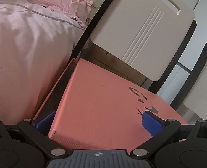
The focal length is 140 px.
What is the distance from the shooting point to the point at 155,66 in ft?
1.536

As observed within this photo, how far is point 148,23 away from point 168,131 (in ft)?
1.375

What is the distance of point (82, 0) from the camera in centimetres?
90.7

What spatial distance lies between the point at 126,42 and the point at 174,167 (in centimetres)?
42.2

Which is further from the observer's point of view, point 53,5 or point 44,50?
point 53,5

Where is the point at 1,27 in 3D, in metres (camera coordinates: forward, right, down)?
(0.142, -0.141, -0.076)

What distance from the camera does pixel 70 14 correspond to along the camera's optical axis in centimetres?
71.0

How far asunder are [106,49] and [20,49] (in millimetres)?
305

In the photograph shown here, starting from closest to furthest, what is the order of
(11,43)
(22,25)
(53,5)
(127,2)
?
(11,43), (22,25), (127,2), (53,5)

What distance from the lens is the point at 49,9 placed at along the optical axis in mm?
634

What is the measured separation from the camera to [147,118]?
0.129m

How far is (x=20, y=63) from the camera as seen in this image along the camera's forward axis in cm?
15.0

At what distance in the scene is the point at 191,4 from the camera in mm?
1119

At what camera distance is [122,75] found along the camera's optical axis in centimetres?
97.2

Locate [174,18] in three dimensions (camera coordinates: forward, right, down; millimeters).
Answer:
(413, 256, -232)

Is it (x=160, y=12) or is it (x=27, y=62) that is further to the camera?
(x=160, y=12)

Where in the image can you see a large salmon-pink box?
[100, 102]

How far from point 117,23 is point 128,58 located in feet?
0.399
